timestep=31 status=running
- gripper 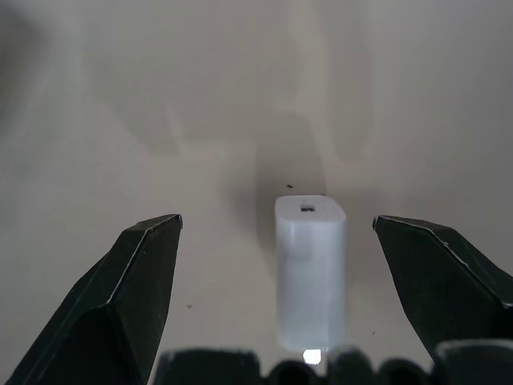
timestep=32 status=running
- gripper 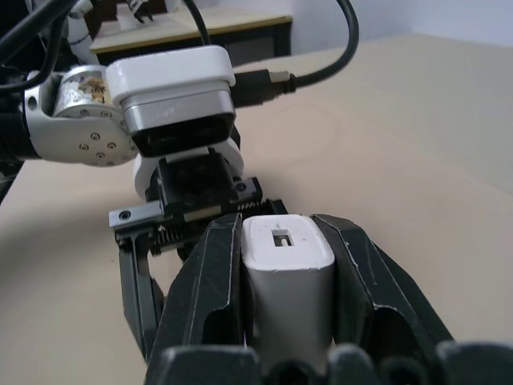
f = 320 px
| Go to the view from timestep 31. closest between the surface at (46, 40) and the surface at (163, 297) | surface at (163, 297) |
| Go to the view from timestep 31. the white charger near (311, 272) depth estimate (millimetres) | 107 |
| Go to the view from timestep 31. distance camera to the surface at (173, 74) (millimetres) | 129 |
